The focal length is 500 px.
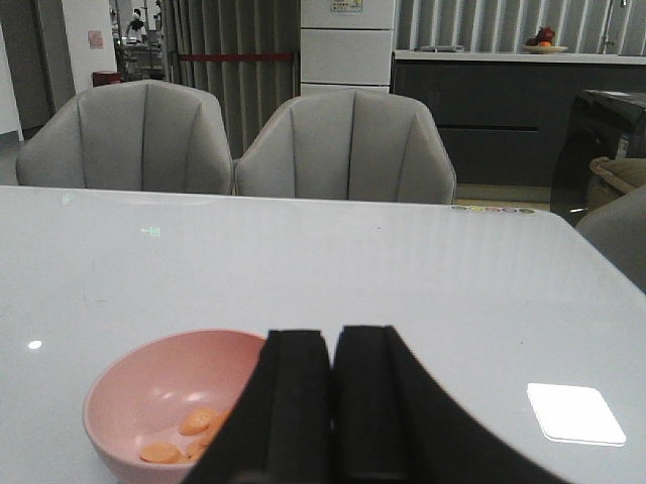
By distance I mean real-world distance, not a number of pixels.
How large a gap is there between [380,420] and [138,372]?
1.031 feet

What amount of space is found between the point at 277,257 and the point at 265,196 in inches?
18.67

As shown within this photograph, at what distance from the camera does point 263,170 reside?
1.112 meters

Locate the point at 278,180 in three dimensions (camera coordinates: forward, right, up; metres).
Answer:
(1.134, -0.097, 0.113)

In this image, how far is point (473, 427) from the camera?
76 millimetres

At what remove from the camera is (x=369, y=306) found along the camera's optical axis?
546mm

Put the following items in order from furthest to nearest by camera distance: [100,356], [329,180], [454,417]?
1. [329,180]
2. [100,356]
3. [454,417]

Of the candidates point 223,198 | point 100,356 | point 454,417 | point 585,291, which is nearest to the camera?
point 454,417

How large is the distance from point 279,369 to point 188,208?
0.780 m

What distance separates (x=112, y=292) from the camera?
566mm

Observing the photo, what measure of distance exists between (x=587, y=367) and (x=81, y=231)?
2.198 ft

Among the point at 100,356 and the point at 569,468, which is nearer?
the point at 569,468

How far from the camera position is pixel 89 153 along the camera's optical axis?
46.39 inches

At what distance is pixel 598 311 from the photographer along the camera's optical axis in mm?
547

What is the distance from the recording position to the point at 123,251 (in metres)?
0.671

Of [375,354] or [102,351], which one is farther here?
[102,351]

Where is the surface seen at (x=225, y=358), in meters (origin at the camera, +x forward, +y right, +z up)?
(0.383, -0.073, -0.098)

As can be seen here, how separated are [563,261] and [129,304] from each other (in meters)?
0.547

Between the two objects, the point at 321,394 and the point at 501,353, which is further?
the point at 501,353

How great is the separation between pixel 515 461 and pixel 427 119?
1.094 m

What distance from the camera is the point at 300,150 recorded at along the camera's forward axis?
1157mm

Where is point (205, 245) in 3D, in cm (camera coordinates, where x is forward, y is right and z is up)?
(69.3, -16.0, -2.1)

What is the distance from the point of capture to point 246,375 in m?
0.381
